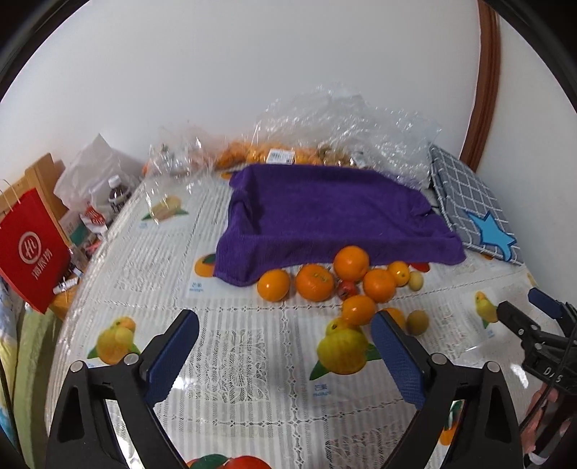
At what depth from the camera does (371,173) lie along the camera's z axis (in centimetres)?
40.8

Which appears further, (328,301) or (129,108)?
(129,108)

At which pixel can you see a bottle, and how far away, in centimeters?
[117, 193], 38.3 centimeters

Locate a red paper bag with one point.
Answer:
[29, 249]

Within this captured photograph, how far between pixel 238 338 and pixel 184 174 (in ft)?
1.009

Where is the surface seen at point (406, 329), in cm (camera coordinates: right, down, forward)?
(13.4, 8.6, 20.6)

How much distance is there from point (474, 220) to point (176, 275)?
1.833 feet

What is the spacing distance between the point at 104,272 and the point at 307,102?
517 millimetres

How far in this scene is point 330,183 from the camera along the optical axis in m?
0.412

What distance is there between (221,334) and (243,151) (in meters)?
0.412

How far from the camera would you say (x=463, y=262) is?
0.946 ft

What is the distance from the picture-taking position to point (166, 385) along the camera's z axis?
6.5 cm

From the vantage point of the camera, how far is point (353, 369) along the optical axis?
181mm

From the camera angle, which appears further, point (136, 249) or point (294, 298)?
point (136, 249)

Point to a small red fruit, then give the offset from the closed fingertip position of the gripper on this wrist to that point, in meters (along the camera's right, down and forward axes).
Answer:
(347, 288), offset (0.067, 0.005, 0.099)

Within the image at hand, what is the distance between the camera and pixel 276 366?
183 mm

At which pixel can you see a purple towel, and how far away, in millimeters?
(325, 213), 346 millimeters

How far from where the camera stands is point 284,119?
0.448 m

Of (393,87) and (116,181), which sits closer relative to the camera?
(116,181)

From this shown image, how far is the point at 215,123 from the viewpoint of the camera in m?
0.482

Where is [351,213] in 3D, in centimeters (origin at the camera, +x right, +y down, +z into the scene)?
(11.0, -6.2, 35.2)
